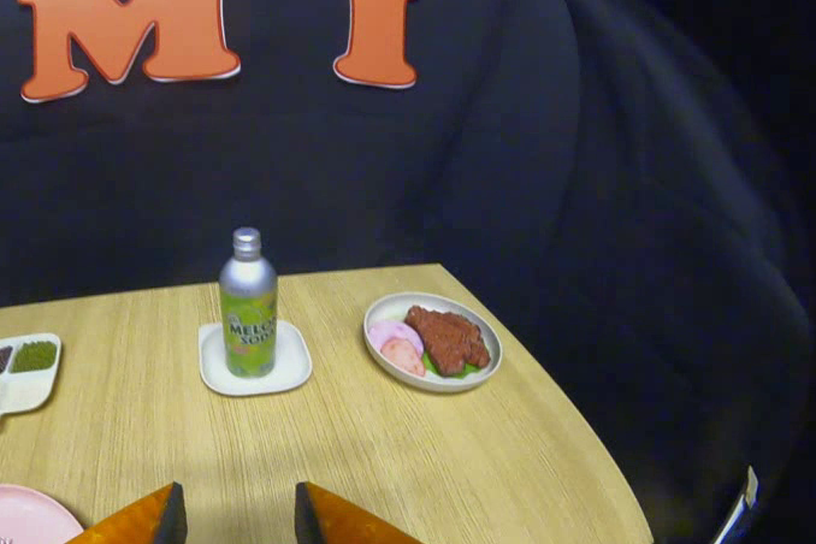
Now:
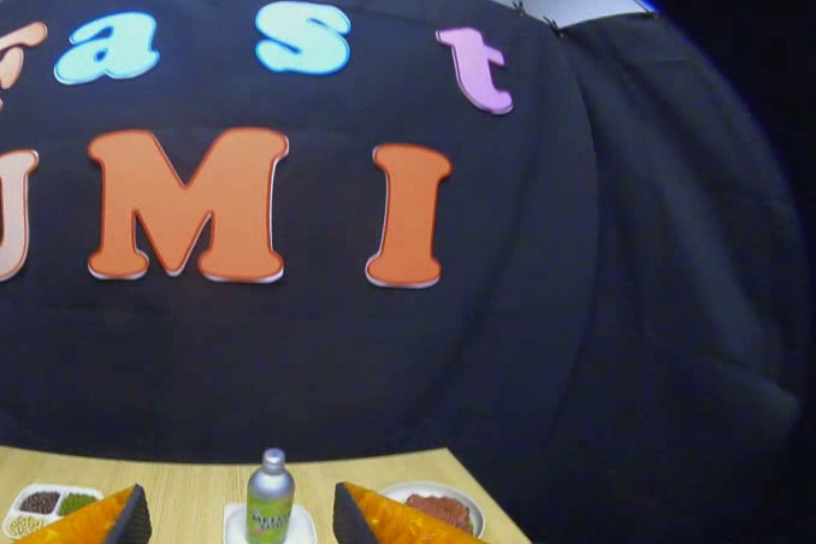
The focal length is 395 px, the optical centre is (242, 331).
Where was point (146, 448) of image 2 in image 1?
[106, 279]
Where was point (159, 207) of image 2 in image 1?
[96, 26]
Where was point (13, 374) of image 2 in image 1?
out of view
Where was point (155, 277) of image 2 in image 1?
[96, 89]
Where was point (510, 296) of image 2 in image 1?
[496, 113]
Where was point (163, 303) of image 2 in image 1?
[107, 114]
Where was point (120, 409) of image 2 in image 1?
[74, 249]
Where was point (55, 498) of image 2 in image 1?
[8, 354]
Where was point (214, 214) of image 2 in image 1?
[158, 23]
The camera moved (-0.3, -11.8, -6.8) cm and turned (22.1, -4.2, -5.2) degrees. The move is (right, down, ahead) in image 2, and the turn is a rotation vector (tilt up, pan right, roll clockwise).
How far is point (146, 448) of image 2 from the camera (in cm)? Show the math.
Same point in image 1: (106, 279)
Lens distortion: too large to triangulate
Depth ≈ 82.6 cm
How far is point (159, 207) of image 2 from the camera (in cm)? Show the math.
Same point in image 1: (96, 26)
Lens distortion: too large to triangulate
Depth ≈ 64.6 cm
